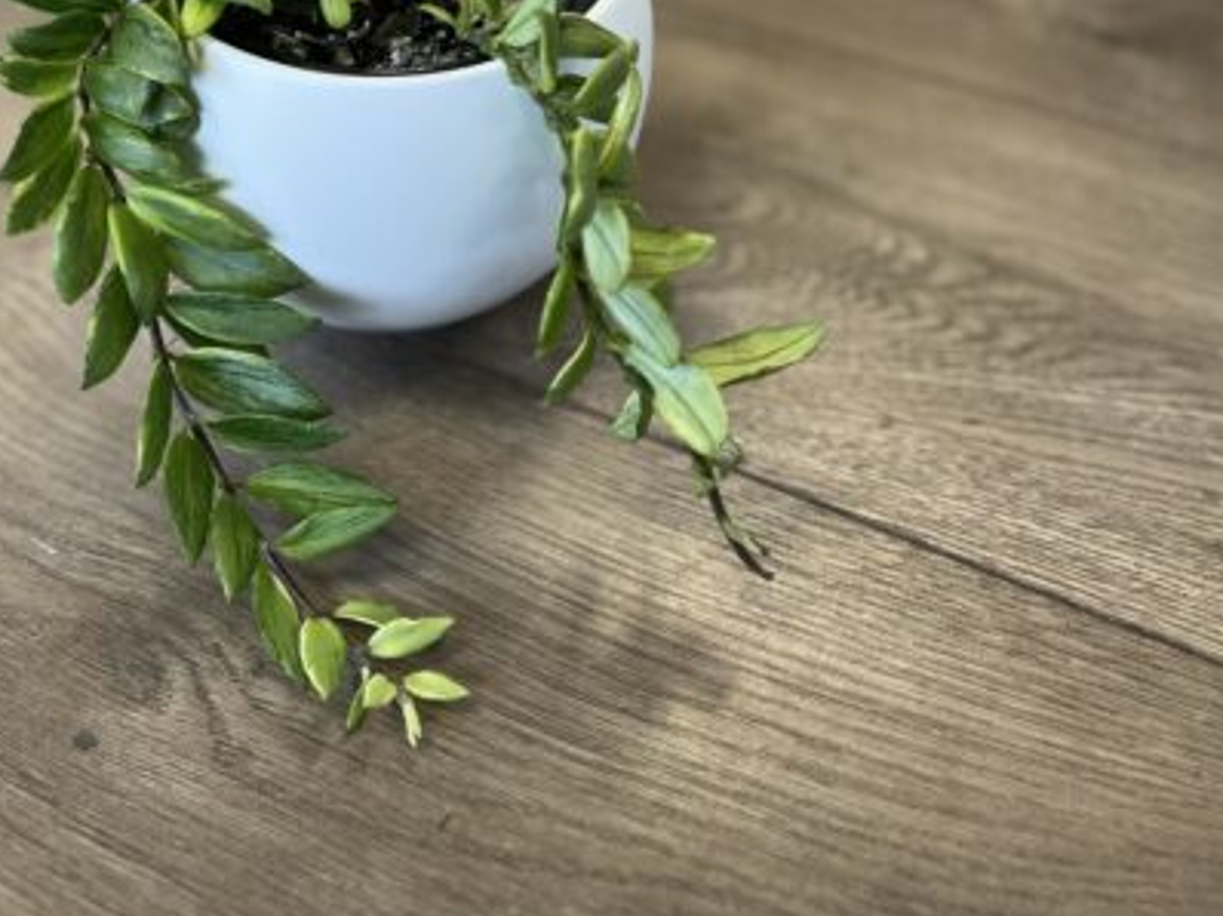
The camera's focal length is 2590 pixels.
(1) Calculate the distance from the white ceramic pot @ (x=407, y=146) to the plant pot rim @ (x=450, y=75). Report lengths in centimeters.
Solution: Roughly 2.1 cm in a straight line.
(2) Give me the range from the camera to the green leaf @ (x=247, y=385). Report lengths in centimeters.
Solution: Somewhere near 64.5 cm.
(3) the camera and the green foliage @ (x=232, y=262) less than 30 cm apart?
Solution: no
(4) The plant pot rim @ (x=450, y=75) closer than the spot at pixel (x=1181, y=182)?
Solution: yes
